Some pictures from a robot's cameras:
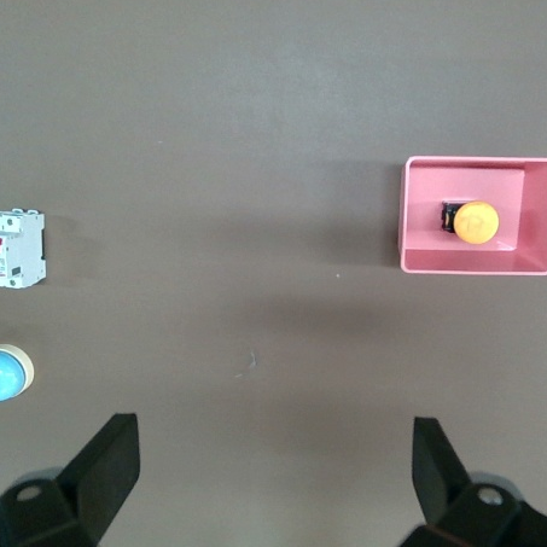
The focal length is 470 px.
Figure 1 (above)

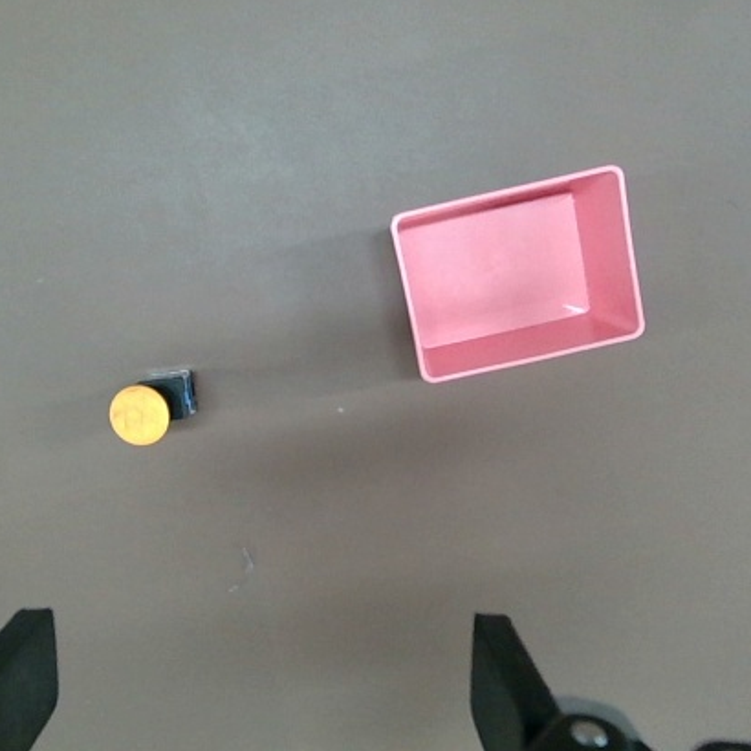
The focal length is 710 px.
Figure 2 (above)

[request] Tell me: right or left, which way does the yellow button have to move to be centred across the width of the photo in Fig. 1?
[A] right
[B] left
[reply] B
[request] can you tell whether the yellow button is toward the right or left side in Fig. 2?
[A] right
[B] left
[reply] B
